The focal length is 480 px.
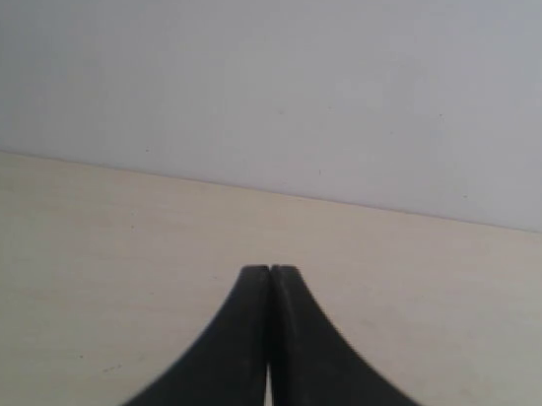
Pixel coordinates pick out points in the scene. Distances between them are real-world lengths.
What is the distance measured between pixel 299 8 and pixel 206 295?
1.213 feet

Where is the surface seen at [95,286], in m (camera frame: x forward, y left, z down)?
(0.457, 0.163, 0.077)

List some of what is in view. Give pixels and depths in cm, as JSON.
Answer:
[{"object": "table", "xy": [74, 252], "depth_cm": 49.5}]

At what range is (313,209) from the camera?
2.328 ft

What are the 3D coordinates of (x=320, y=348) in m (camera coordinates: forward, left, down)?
(0.082, -0.008, 0.024)

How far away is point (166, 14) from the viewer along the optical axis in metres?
0.59

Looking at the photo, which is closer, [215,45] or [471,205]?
[215,45]

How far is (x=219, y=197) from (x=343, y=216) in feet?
0.60

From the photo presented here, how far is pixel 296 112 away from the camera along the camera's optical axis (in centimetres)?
67.4

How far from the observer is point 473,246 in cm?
72.0

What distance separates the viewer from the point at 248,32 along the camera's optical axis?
60.8cm

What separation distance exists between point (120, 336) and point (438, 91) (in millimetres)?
526

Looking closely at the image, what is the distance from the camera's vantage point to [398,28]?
63.0cm

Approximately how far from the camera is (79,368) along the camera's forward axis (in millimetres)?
375

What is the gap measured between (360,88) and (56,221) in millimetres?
421

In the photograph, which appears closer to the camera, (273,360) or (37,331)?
(273,360)

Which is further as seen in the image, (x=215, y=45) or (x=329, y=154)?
(x=329, y=154)

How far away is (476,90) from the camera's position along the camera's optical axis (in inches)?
27.20
